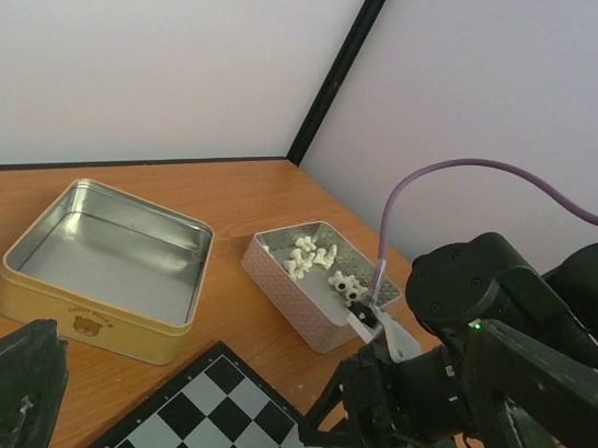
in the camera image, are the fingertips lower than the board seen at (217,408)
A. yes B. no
B.
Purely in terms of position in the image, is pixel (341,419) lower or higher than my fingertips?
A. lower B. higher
A.
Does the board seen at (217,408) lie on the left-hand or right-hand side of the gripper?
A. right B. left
B.
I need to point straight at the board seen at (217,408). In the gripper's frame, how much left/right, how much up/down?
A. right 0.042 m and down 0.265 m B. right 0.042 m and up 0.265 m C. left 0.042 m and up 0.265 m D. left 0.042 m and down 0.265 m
D.
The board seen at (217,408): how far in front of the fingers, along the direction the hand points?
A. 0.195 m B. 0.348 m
A.
